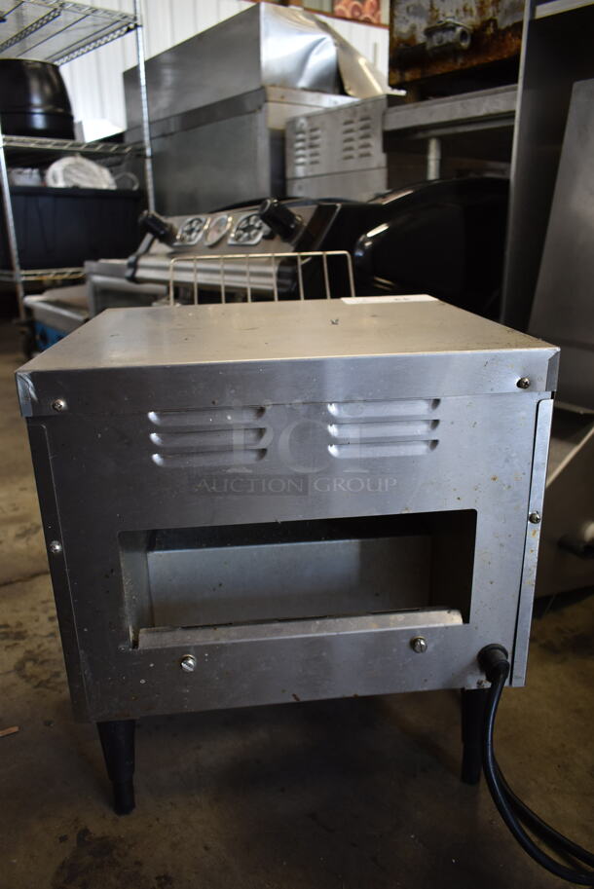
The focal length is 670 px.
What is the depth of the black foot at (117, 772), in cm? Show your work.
Edge pixels: (116, 720), (117, 814)
Physical span ≈ 8.0 cm
Span in pixels = √((117 − 116)² + (814 − 720)²) = 94 px
Distance from the camera = focal length × physical span / span in pixels = 670 × 8.0 / 94 = 57.0 cm
